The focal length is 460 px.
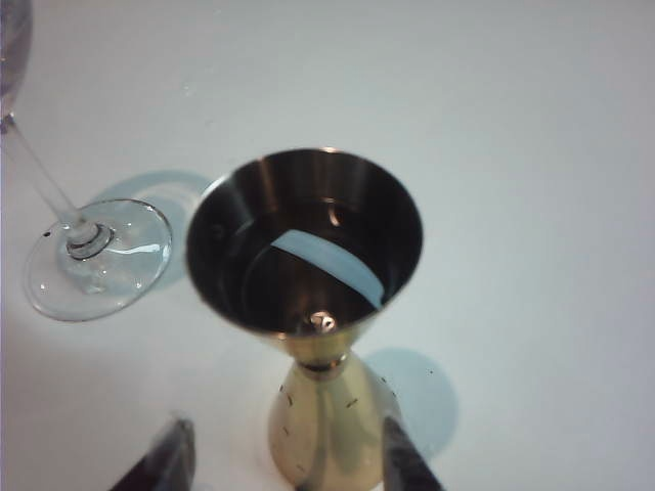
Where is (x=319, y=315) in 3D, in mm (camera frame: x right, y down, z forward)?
(-3, 18, 118)

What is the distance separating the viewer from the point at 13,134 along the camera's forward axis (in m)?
0.182

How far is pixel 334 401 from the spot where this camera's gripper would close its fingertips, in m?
0.046

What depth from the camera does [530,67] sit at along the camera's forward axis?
1.039ft

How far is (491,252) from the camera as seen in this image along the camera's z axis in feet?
0.757

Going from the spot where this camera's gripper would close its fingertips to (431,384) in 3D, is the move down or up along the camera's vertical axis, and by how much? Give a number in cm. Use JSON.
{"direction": "down", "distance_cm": 2.1}

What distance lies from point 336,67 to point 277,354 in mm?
218

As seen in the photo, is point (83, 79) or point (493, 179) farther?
point (83, 79)

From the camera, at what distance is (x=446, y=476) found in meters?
0.173

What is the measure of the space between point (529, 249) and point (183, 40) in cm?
30.1

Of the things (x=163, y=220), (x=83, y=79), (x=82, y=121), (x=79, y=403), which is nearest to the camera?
(x=79, y=403)

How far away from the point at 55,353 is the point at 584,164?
287mm

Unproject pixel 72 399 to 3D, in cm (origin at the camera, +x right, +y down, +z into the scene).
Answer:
(-11.1, 6.6, 20.0)

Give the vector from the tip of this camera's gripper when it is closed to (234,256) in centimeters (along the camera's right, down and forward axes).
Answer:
(-1.2, -3.5, 0.4)

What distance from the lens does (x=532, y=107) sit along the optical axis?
292 mm

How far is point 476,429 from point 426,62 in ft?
0.810

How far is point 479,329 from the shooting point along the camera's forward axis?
20.6 cm

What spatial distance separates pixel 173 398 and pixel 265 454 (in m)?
0.047

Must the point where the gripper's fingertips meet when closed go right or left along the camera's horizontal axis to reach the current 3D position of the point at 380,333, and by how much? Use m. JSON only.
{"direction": "right", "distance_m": 0.030}

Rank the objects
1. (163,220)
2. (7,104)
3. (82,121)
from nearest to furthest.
1. (7,104)
2. (163,220)
3. (82,121)

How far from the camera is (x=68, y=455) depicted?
0.609 feet

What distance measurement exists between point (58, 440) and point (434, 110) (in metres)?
0.264

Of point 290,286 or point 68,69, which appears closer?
point 290,286

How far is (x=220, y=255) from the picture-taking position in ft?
0.314

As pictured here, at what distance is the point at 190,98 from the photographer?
1.052ft

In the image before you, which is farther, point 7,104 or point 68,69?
point 68,69

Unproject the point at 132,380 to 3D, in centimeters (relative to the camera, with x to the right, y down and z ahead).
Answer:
(-8.7, 5.9, 20.3)
